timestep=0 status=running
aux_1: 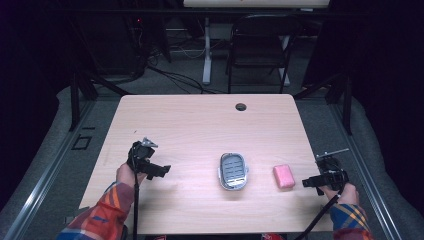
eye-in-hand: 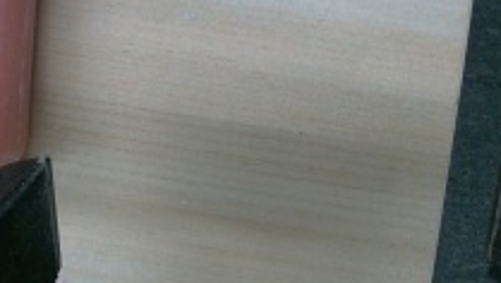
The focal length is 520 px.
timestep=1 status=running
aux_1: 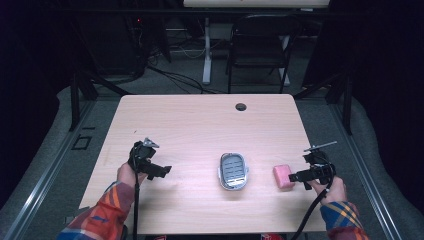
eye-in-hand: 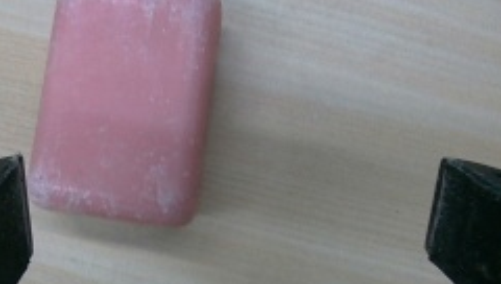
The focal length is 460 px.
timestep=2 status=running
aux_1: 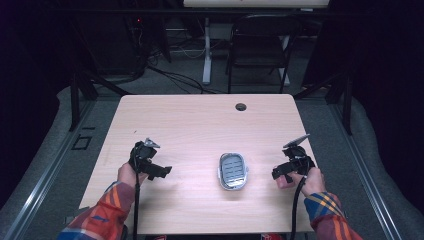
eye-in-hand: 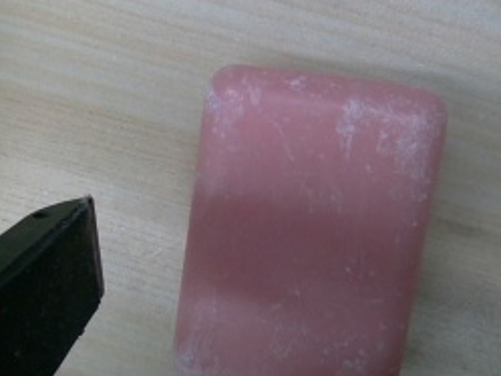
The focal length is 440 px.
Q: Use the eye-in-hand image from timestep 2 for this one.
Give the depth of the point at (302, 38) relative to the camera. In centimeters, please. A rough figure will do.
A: About 12 cm
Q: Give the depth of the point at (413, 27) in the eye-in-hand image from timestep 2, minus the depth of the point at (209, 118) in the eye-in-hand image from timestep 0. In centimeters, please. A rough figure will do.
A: -3 cm
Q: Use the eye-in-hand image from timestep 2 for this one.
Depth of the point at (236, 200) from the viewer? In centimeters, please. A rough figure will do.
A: About 9 cm
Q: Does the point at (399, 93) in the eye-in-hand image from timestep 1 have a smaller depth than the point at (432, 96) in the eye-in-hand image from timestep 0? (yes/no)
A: No
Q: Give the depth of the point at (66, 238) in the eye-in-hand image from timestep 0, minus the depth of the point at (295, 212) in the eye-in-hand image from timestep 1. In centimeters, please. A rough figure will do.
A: -3 cm
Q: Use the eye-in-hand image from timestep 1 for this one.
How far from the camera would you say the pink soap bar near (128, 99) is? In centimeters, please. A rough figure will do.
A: About 13 cm
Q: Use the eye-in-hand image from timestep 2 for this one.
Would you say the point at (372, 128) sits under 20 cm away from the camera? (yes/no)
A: Yes
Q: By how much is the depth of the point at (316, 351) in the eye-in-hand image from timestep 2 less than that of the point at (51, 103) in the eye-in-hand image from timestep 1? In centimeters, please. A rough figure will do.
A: 4 cm
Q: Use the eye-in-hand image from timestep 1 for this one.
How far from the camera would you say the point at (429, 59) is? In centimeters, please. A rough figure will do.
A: About 17 cm
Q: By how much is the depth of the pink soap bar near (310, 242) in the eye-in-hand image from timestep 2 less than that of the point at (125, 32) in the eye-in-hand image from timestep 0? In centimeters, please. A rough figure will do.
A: 5 cm
